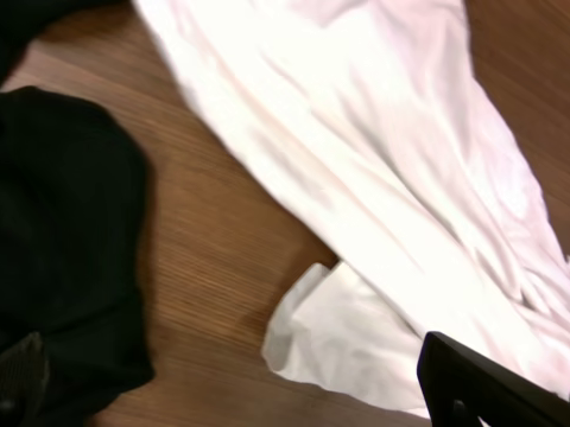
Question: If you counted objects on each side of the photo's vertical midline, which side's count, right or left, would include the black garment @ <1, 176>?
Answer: Left.

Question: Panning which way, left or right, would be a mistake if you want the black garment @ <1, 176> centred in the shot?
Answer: Right.

